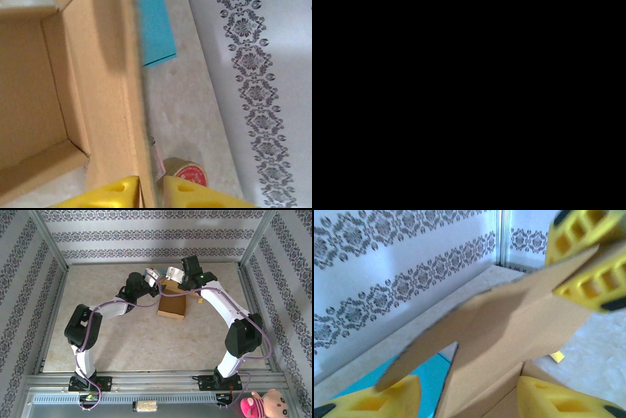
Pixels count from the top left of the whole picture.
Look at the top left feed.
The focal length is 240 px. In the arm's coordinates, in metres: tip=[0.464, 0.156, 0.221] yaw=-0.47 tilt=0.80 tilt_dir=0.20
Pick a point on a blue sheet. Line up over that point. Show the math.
Blue sheet: pixel (151, 17)
Going straight down, the gripper lands at: (32, 134)
Offset right in the picture ≈ 0.140 m
Offset up in the picture ≈ 0.145 m
Picture right, in the arm's axes = (cos(yaw), sin(yaw)) = (cos(-0.47), sin(-0.47)) = (0.892, -0.453)
Picture up, in the arm's axes = (-sin(yaw), cos(yaw)) = (0.453, 0.892)
Move = offset right × picture right + offset up × picture up = 0.140 × (0.892, -0.453) + 0.145 × (0.453, 0.892) = (0.191, 0.066) m
Target = tip + move = (0.464, 0.156) + (0.191, 0.066) = (0.655, 0.222) m
Distance to move = √(0.191² + 0.066²) = 0.202 m
Lined up already (within 0.02 m)? 0.202 ≥ 0.02, so no
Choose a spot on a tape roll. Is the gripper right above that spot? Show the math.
Tape roll: pixel (186, 171)
Going straight down, the gripper lands at: (32, 134)
Offset right in the picture ≈ 0.207 m
Offset up in the picture ≈ -0.072 m
Picture right, in the arm's axes = (cos(yaw), sin(yaw)) = (cos(-0.47), sin(-0.47)) = (0.892, -0.453)
Picture up, in the arm's axes = (-sin(yaw), cos(yaw)) = (0.453, 0.892)
Move = offset right × picture right + offset up × picture up = 0.207 × (0.892, -0.453) + (-0.072) × (0.453, 0.892) = (0.152, -0.158) m
Target = tip + move = (0.464, 0.156) + (0.152, -0.158) = (0.616, -0.002) m
Distance to move = √(0.152² + (-0.158)²) = 0.219 m
Lined up (within 0.02 m)? 0.219 ≥ 0.02, so no
